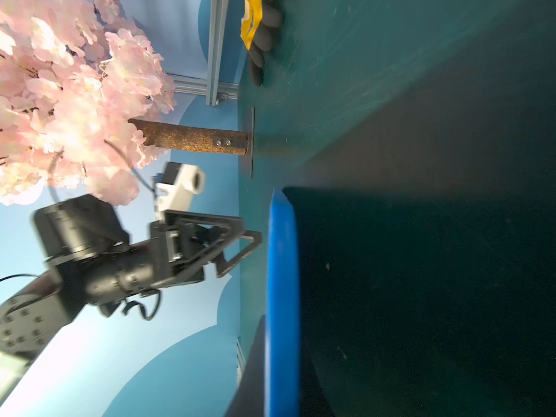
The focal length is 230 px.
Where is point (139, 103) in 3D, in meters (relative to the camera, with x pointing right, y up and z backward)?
(-0.179, 0.127, -0.292)

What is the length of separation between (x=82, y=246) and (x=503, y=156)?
0.352 m

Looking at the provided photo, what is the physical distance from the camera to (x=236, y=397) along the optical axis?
2.45 inches

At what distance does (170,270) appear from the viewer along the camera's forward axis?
0.245m

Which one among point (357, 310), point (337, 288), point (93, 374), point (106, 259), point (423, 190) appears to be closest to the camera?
point (423, 190)

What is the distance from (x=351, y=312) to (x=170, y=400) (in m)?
0.766

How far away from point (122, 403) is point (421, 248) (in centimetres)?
87.6

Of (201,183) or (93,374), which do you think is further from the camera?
(93,374)

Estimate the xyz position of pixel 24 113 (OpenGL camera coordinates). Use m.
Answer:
(-0.390, 0.135, -0.340)

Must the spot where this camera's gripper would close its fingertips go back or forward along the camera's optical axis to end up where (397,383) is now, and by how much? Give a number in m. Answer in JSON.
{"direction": "forward", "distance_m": 0.037}

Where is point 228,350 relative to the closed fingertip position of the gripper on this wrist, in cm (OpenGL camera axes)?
(-14.9, -35.2, -62.1)

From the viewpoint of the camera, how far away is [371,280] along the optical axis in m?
0.153

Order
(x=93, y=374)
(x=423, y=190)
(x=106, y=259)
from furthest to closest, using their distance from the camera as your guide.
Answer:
(x=93, y=374), (x=106, y=259), (x=423, y=190)

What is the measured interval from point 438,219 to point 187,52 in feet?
2.306

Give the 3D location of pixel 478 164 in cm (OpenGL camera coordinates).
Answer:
(8.0, 1.6, -9.5)

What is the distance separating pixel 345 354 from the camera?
179 millimetres

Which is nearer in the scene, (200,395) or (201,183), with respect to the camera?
(201,183)

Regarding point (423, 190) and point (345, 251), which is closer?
point (423, 190)

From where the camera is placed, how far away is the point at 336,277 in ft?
0.622

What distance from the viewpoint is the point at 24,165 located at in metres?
0.382

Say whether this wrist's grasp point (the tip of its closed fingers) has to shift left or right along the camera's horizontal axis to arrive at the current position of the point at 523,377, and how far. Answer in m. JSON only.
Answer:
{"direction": "right", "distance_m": 0.086}

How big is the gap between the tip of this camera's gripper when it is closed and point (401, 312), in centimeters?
7.7

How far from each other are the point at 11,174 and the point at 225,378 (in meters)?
0.690

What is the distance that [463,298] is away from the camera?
0.102m

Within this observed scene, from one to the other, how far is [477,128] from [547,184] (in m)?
0.030

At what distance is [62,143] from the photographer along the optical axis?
29.1 cm

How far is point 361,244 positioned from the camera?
16.1 centimetres
